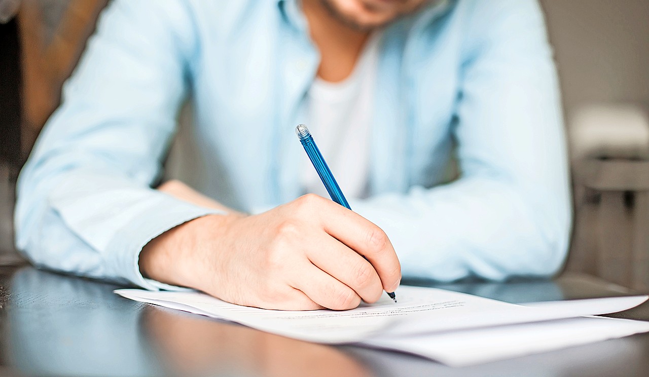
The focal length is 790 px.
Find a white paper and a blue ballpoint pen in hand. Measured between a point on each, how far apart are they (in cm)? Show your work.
White paper: pixel (355, 318), depth: about 50.6 cm
Blue ballpoint pen in hand: pixel (324, 171), depth: about 56.3 cm
Gap in the image plane: about 9.8 cm
Depth gap = 56.3 - 50.6 = 5.7 cm
Straight-line distance = sqrt(gap in the image plane^2 + depth gap^2) = sqrt(9.8^2 + 5.7^2) = 11.3 cm
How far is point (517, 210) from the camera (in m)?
0.778
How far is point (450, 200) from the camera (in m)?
0.761
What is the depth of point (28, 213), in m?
0.777
